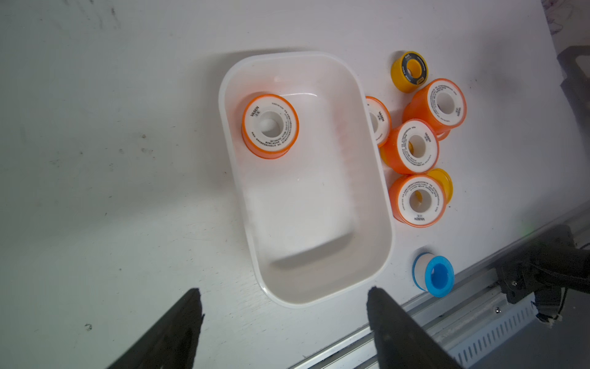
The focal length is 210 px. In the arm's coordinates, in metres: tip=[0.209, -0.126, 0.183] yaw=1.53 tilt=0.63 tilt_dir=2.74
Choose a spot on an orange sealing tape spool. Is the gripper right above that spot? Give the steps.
Orange sealing tape spool: pixel (269, 119)
Going straight down, the gripper lands at: (258, 241)
Error right in the image ~ 0.010 m
Error up in the image ~ 0.144 m
Image right, in the arm's axes = (cos(yaw), sin(yaw)) = (cos(1.53), sin(1.53)) = (0.041, 0.999)
Image up, in the arm's axes = (-sin(yaw), cos(yaw)) = (-0.999, 0.041)
Move = error right * image right + error up * image up = 0.010 * (0.041, 0.999) + 0.144 * (-0.999, 0.041) = (-0.143, 0.016) m
Target = tip + move = (0.209, -0.126) + (-0.143, 0.016) = (0.066, -0.110) m
Distance to move = sqrt((-0.143)**2 + 0.016**2) = 0.144 m
Lined up (within 0.02 m)? 0.144 >= 0.02, so no
